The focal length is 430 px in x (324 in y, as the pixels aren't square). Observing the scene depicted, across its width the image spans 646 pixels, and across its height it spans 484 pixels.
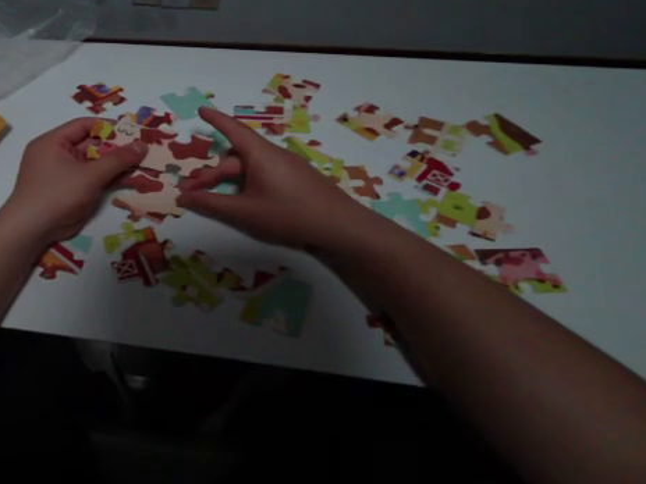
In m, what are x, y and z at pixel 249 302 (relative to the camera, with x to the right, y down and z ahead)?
(-0.056, 0.065, 0.369)

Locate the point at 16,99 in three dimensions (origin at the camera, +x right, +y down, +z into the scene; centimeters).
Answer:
(-31.7, -20.2, 37.5)

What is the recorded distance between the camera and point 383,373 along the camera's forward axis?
1.272 feet

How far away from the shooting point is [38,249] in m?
0.293

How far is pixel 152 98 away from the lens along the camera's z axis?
0.423 meters

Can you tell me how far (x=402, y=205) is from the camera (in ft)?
1.485

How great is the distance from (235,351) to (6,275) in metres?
0.188

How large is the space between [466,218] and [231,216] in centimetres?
21.1

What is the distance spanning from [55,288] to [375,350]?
251 millimetres

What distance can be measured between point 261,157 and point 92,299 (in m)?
0.201

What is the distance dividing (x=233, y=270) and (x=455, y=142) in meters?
0.288

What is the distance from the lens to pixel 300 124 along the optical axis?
0.462 m

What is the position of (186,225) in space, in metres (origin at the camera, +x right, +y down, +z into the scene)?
(-0.110, -0.014, 0.376)

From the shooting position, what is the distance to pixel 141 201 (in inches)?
13.94

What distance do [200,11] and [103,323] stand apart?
4.141 feet

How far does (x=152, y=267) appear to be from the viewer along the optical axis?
1.151ft

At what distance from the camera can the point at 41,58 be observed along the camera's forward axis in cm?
38.6

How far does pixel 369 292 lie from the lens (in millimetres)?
378
